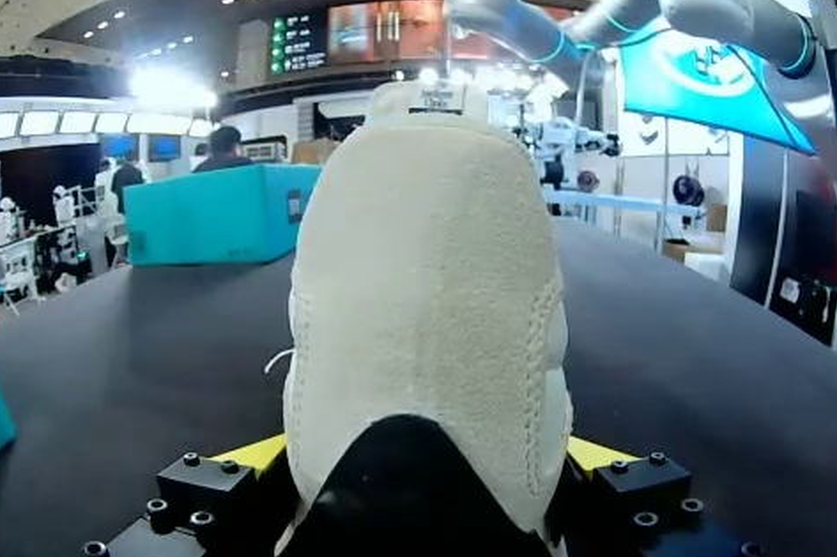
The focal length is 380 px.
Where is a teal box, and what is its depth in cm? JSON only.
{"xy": [230, 214], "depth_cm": 47.2}
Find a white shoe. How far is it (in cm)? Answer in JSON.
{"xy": [427, 290], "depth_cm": 7.0}
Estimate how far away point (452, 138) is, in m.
0.072
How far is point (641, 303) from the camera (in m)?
0.343
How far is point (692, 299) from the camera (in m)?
0.351
